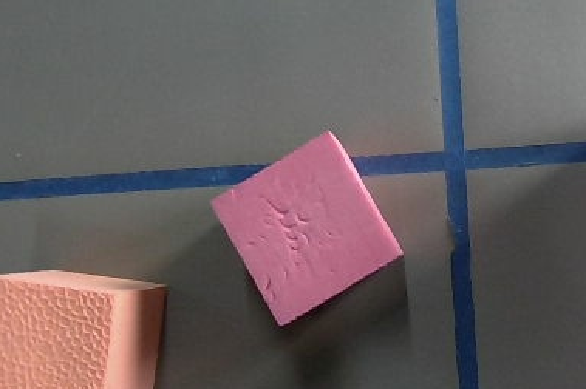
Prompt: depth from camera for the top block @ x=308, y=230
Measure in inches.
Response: Estimated at 11.9 in.

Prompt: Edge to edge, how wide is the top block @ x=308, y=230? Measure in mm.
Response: Somewhere near 60 mm.

